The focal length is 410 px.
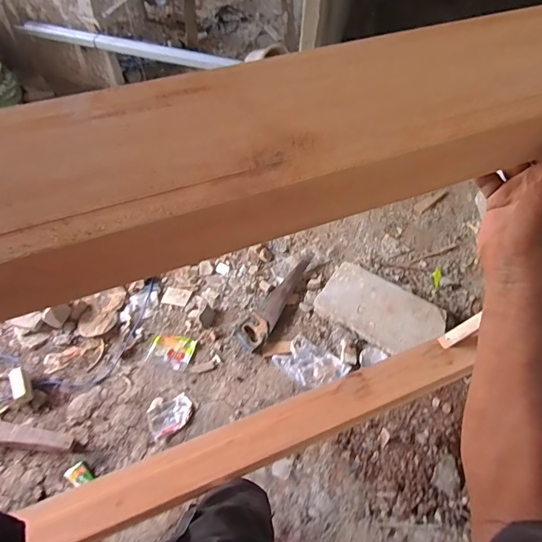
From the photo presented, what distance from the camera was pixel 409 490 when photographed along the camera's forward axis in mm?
1274

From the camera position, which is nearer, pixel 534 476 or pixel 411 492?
pixel 534 476

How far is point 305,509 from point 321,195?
131.2 cm

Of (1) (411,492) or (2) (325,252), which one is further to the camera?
(2) (325,252)

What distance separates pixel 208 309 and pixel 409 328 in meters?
0.783

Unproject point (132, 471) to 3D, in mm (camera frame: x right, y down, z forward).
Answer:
(-293, 423, 869)

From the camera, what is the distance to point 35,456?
1.341 meters

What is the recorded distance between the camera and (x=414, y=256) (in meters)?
1.776

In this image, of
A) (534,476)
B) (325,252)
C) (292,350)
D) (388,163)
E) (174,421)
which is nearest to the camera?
(388,163)

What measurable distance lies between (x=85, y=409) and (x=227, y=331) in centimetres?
56.6

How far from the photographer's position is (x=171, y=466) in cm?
88.5

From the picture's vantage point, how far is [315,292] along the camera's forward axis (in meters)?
1.703

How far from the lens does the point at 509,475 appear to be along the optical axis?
12.03 inches

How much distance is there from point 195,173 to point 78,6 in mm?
2318

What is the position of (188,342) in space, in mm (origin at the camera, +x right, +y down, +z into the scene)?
(-323, 279, 1592)

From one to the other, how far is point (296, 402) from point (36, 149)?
886 millimetres

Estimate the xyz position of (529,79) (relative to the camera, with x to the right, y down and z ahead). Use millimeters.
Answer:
(164, -121, 256)

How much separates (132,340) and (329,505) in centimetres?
90.8

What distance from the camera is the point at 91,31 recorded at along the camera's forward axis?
80.29 inches

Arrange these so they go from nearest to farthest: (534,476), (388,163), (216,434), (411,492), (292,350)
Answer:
(388,163)
(534,476)
(216,434)
(411,492)
(292,350)

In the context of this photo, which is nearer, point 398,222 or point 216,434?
point 216,434

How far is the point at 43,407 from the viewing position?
1.437 meters

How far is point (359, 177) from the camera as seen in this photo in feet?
0.713
